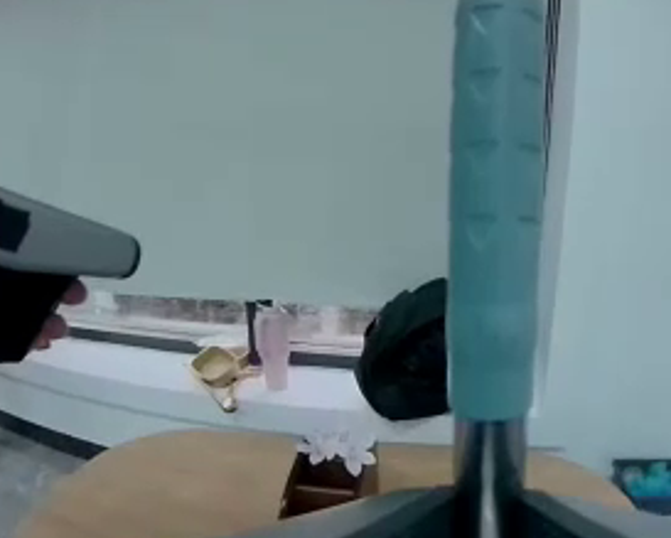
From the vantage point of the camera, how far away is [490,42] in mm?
73

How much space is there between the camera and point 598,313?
2.495 feet

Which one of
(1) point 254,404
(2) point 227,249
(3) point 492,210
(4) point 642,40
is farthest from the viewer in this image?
(2) point 227,249

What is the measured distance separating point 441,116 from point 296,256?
2.019 ft

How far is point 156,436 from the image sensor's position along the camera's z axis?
2.540ft

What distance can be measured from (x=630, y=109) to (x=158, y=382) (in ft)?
5.240

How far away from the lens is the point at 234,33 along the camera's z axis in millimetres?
1225

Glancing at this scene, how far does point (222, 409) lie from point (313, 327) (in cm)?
49.7

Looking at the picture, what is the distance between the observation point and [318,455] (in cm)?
49.1

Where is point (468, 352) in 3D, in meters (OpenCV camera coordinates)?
(0.030, 0.019, 0.080)

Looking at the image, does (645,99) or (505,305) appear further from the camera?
(645,99)

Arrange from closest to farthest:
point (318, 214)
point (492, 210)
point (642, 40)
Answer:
point (492, 210) → point (642, 40) → point (318, 214)

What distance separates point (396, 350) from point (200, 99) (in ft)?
3.442

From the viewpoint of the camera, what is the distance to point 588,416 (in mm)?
783

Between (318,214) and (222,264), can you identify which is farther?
(222,264)

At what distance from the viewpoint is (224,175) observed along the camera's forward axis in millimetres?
1276

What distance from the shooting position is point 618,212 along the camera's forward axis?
0.728 meters

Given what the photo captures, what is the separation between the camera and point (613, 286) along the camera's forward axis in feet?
2.438

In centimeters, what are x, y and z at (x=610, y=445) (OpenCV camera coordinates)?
(73.7, 50.6, 76.4)

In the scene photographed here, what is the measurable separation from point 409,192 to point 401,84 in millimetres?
332

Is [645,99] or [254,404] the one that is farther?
[254,404]

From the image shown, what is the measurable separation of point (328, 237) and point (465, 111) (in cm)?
111.8

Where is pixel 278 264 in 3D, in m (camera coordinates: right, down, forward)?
(-0.180, -0.016, 1.252)
